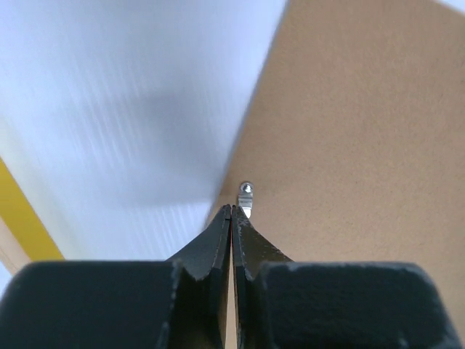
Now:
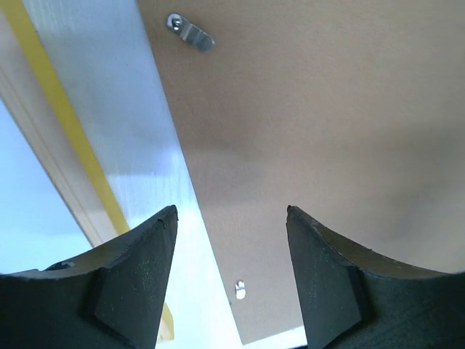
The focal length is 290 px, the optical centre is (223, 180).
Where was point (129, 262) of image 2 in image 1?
on the gripper
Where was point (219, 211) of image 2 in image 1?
out of view
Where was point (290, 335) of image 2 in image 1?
out of view
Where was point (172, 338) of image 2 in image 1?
out of view
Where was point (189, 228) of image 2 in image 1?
out of view
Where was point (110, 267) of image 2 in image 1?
on the gripper
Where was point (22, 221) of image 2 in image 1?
out of view
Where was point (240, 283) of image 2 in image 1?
out of view
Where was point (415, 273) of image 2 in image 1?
on the gripper
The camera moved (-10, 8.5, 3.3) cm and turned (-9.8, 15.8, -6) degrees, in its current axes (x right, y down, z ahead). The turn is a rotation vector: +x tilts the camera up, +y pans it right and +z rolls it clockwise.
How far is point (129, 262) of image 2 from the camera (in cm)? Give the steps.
Same point in image 1: it moves with the camera, so can't triangulate
Depth ≈ 8.5 cm
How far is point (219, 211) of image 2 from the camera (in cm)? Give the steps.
Same point in image 1: out of view, so can't triangulate
Depth ≈ 18.3 cm
